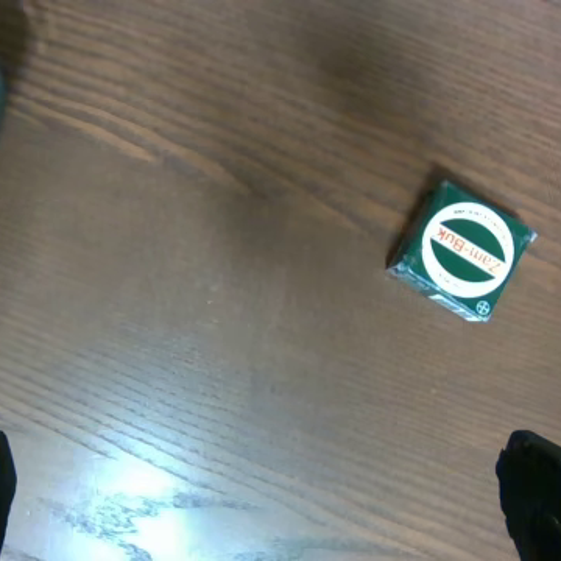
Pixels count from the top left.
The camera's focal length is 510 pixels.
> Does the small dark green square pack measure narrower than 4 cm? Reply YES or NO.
NO
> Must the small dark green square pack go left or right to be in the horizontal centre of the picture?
left
